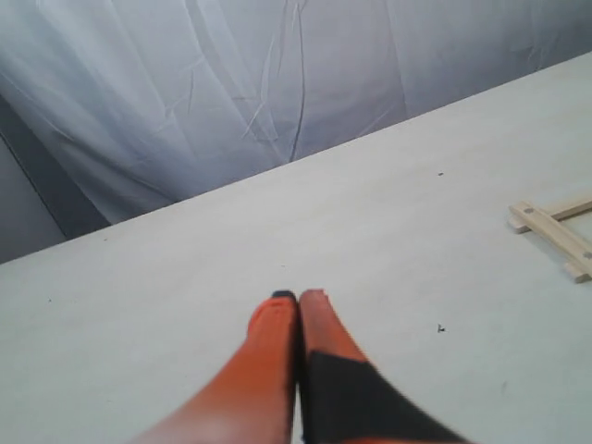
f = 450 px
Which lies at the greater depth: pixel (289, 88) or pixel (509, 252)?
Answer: pixel (289, 88)
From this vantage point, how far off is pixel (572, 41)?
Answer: 34.7 in
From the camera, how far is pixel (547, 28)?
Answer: 33.8 in
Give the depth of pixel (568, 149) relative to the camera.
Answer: 20.7 in
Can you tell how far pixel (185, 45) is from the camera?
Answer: 29.0 in
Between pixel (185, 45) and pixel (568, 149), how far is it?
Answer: 22.2 in
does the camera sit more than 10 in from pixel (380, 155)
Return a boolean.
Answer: true
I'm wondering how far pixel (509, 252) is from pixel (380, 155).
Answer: 11.0 in
